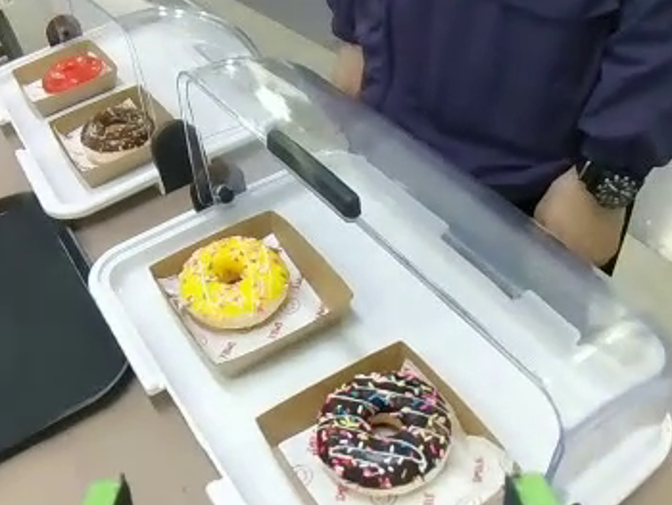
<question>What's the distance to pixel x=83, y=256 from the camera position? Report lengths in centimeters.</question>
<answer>65</answer>
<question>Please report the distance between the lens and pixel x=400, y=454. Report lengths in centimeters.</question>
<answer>44</answer>
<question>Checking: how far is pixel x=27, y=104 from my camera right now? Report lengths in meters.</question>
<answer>0.89</answer>
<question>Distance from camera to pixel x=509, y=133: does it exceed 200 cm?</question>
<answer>No</answer>
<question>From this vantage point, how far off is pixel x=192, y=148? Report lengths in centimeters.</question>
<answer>66</answer>
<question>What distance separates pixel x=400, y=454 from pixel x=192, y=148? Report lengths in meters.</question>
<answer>0.37</answer>
